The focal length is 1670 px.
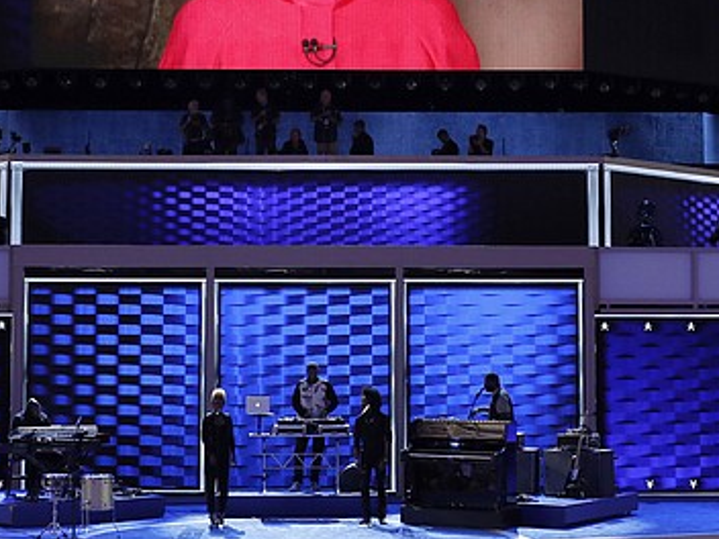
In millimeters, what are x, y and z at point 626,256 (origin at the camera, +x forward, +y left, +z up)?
(23371, -3700, 184)

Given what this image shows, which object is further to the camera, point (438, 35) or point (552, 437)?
point (438, 35)

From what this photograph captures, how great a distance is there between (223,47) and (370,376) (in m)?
7.23

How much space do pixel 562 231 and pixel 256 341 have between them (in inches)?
188

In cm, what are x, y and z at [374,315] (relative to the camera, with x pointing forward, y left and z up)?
(2295, -21, -63)

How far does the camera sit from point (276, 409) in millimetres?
22804

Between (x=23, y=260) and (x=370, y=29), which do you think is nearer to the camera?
(x=23, y=260)

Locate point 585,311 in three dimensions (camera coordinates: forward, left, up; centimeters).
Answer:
(2318, -311, -58)

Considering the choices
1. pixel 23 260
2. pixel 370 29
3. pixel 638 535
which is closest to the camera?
pixel 638 535

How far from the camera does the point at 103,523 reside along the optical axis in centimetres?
1937

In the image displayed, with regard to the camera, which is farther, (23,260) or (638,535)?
(23,260)

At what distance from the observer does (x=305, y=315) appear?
901 inches

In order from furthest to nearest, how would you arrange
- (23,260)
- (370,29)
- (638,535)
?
(370,29)
(23,260)
(638,535)

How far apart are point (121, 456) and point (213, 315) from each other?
229 cm

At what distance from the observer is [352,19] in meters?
27.4

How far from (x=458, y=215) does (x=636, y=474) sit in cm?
442

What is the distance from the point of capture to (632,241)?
24176 millimetres

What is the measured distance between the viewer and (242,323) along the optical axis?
22.9m

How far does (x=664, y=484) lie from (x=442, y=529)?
584 cm

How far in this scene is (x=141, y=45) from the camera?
1081 inches

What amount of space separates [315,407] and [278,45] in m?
8.04

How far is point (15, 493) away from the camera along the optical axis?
21.3 metres

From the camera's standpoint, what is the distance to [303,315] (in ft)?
75.1
